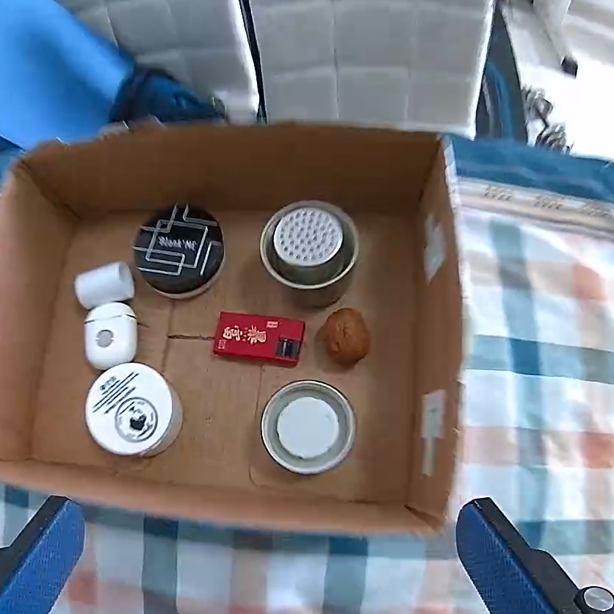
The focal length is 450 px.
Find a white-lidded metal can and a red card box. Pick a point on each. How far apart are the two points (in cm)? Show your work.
White-lidded metal can: at (307, 427), depth: about 31.1 cm
Red card box: at (259, 336), depth: about 34.7 cm
Difference across the image: about 7.4 cm
Depth difference = 34.7 - 31.1 = 3.6 cm
Total distance = sqrt(difference across the image^2 + depth difference^2) = sqrt(7.4^2 + 3.6^2) = 8.2 cm
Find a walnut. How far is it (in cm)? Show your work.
Location: (347, 332)
Edges: (333, 312), (358, 361)
Span in the image = sqrt((358 - 333)^2 + (361 - 312)^2) = 55 px
Real span: about 4.0 cm
Depth = focal length * real span / span in the image = 450 * 4.0 / 55 = 32.7 cm
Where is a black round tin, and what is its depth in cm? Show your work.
Location: (178, 249)
Edges: (140, 273), (220, 229)
Span in the image = sqrt((220 - 140)^2 + (273 - 229)^2) = 91 px
Real span: about 7.3 cm
Depth = focal length * real span / span in the image = 450 * 7.3 / 91 = 36.1 cm
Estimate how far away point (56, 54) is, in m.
0.58
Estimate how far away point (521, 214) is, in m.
0.34
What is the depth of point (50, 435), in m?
0.36
